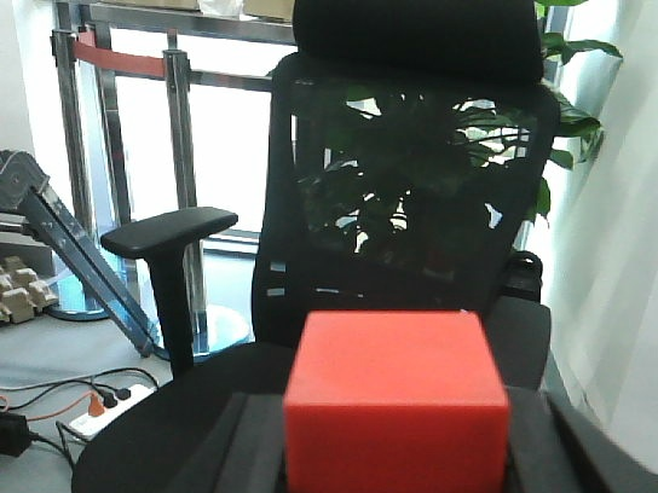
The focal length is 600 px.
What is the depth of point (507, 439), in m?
0.095
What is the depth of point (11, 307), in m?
1.934
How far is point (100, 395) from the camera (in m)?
1.580
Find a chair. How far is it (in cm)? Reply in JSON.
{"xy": [399, 181], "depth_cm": 100.0}
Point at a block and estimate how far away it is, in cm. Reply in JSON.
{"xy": [397, 436], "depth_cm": 8.5}
